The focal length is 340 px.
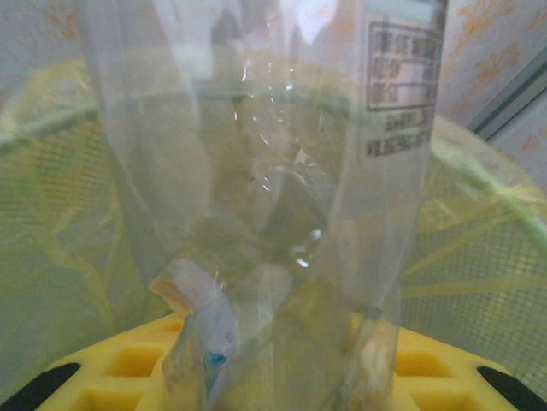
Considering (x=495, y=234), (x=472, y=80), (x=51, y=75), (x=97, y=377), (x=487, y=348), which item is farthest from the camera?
(x=472, y=80)

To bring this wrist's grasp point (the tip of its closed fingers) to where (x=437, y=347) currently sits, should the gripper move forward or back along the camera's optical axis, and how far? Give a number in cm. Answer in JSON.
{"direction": "back", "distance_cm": 2.3}

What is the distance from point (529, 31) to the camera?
0.350 m

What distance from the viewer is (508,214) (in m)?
0.128

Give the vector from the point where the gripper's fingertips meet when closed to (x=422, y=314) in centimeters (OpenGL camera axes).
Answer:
(8.1, -2.7, -9.2)

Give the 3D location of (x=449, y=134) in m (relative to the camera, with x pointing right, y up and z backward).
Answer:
(0.070, 0.028, -0.134)

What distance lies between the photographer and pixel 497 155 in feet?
0.424

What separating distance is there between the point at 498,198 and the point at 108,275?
0.641 ft

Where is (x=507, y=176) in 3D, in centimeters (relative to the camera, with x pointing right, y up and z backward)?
(8.8, 1.0, -12.7)

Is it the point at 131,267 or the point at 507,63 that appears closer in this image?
the point at 131,267

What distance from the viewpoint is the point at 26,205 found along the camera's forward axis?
0.395 feet

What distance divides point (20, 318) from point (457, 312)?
20.0 centimetres

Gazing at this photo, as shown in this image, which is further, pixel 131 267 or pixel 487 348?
pixel 131 267

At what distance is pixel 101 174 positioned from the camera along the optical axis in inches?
5.30

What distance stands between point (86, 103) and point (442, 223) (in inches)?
5.83

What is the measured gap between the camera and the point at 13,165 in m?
0.109

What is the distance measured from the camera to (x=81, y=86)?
112mm

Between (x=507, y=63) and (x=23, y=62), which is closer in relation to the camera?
(x=23, y=62)

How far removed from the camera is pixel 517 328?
0.137m

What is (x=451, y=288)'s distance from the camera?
0.524ft

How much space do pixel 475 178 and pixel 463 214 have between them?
16mm

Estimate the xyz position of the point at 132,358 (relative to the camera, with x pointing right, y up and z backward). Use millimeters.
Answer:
(-31, -33, -70)

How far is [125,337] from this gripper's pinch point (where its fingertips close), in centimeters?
4.0

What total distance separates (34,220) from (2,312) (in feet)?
0.135

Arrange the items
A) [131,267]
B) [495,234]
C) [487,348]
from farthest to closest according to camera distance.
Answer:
1. [131,267]
2. [487,348]
3. [495,234]

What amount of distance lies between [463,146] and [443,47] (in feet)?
0.872

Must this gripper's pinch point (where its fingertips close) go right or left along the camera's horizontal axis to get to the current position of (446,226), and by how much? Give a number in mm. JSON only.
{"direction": "right", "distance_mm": 74}
